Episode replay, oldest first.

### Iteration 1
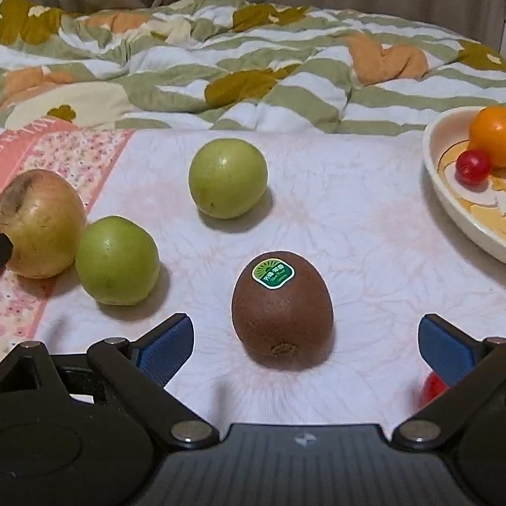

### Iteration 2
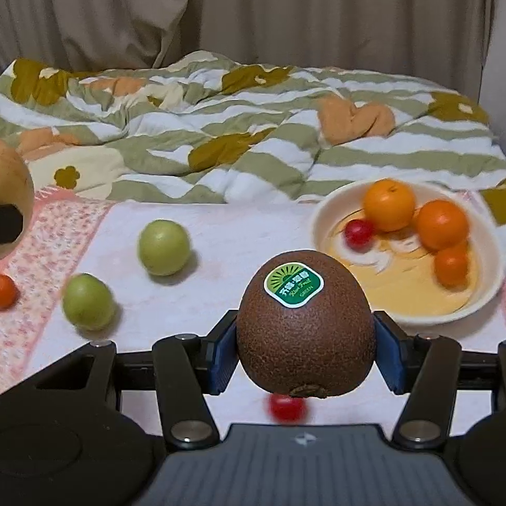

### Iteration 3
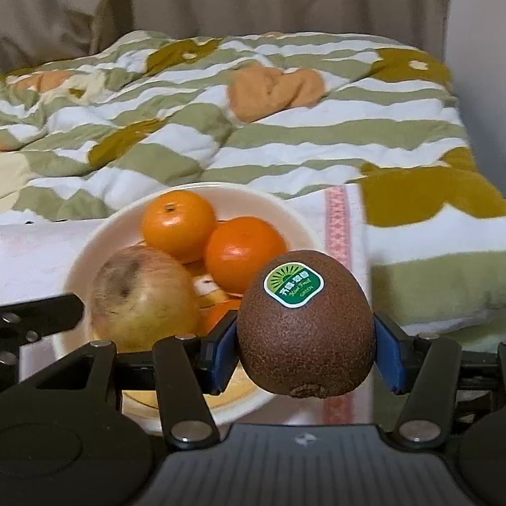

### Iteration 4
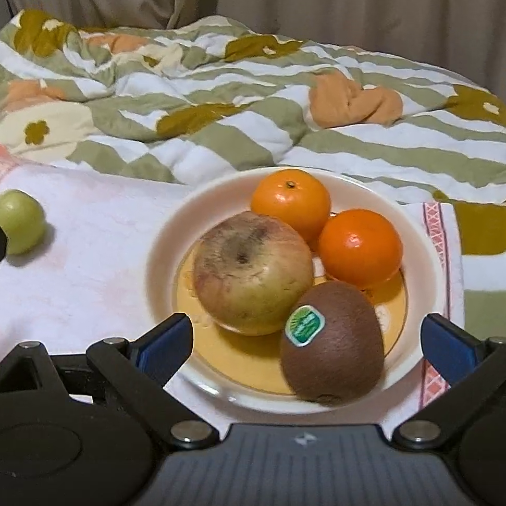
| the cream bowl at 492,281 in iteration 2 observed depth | 33.7 cm |
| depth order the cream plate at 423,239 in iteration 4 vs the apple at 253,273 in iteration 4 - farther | the cream plate |
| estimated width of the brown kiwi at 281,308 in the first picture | 5.2 cm |
